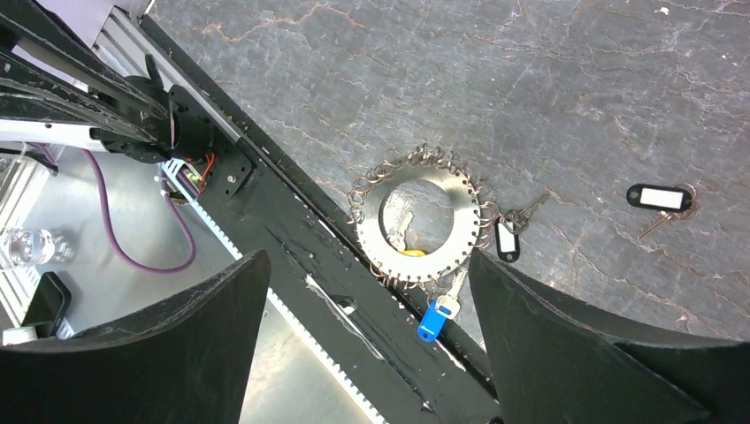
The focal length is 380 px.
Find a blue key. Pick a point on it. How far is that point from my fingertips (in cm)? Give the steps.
Where the fingertips would meet: pixel (368, 258), depth ≈ 14.9 cm
Blue key: pixel (433, 320), depth ≈ 41.5 cm
Forward = object depth - fingertip depth = 41.5 - 14.9 = 26.6 cm
Right of the fingertips ≈ 6.8 cm
Down from the fingertips ≈ 9.9 cm
Straight-line distance = √(forward² + right² + down²) = √(26.6² + 6.8² + 9.9²) = 29.2 cm
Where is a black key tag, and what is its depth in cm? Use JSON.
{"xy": [670, 199], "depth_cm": 33.4}
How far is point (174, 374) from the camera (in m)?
0.078
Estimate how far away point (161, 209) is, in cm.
57.5
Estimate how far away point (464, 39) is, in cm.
41.1
